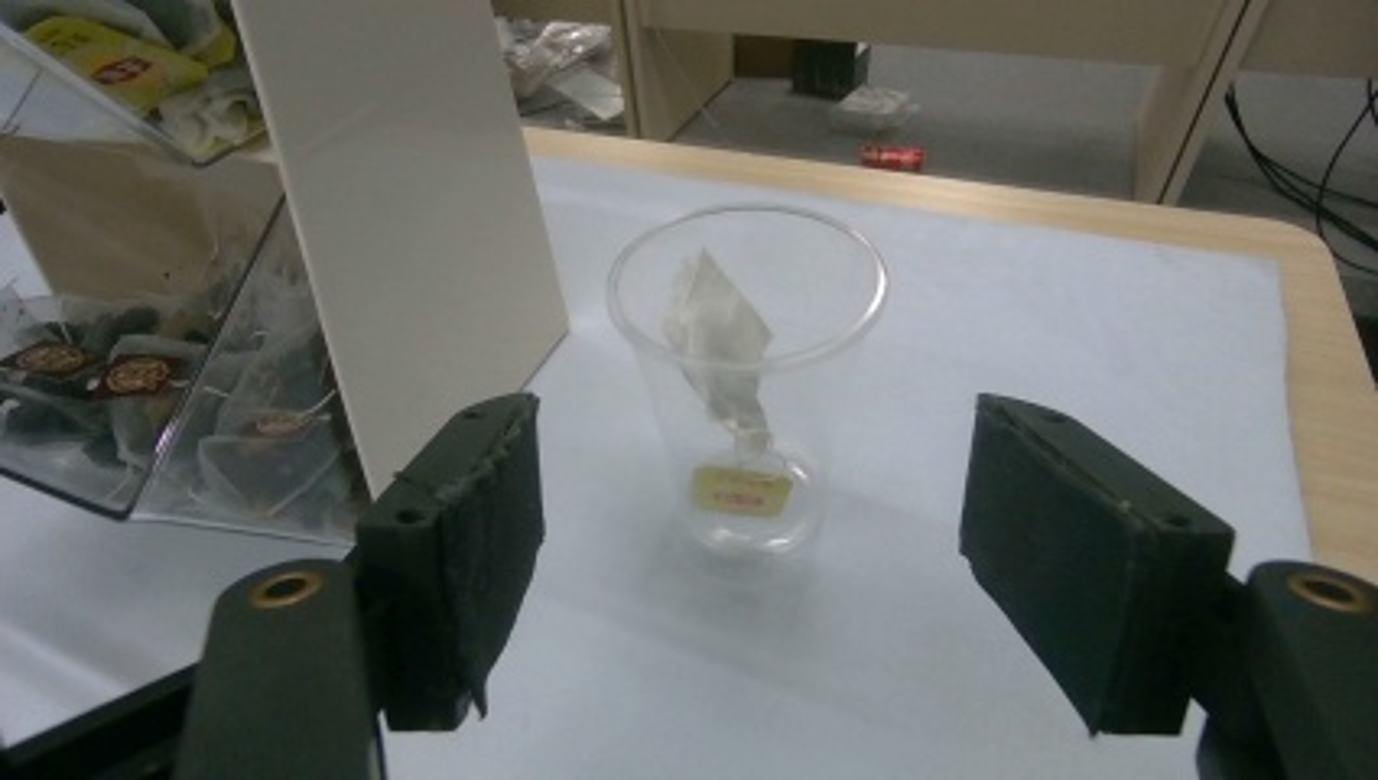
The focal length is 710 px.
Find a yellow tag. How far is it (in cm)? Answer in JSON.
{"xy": [732, 492], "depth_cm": 20.4}
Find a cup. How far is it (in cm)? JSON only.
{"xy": [749, 284], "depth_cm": 20.8}
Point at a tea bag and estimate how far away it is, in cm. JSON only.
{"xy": [716, 329], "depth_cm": 20.8}
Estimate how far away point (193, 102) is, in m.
0.17
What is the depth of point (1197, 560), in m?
0.07
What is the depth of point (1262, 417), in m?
0.25
